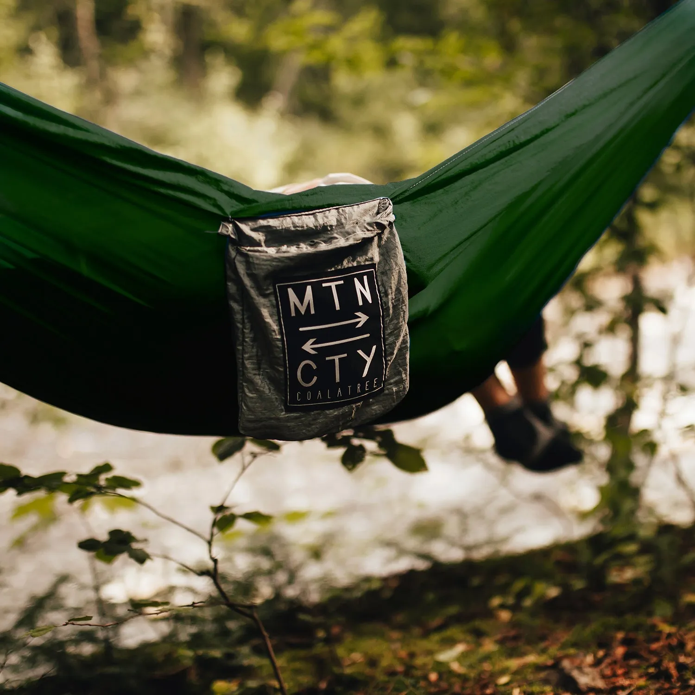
| breadth of the attached storage pouch | 18.5 cm |
| depth reading for the thin branch located at 136,615 | 111.8 cm |
| the attached storage pouch camera depth | 105.4 cm |
| range the attached storage pouch located at 318,319 to the thin branch located at 136,615 | 38.9 cm |
